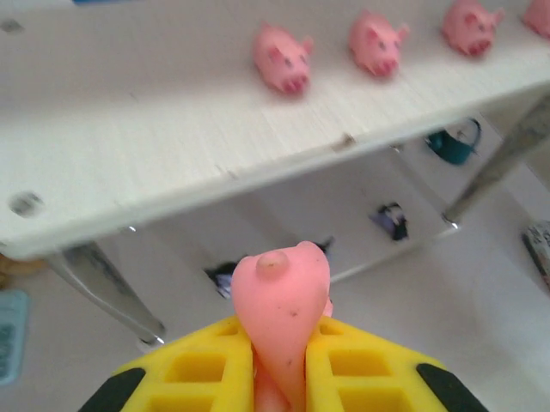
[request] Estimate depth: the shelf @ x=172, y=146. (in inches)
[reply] The estimated depth of the shelf @ x=172, y=146 from the camera is 7.4 inches.
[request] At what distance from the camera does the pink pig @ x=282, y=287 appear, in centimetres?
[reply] From where the picture was taken, the pink pig @ x=282, y=287 is about 7.7 centimetres away.
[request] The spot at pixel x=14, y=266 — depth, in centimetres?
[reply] From the lens, the spot at pixel x=14, y=266 is about 45.6 centimetres away.
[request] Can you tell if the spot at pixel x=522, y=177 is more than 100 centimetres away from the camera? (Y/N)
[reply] N
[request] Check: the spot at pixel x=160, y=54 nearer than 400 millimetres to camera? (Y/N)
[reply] Y
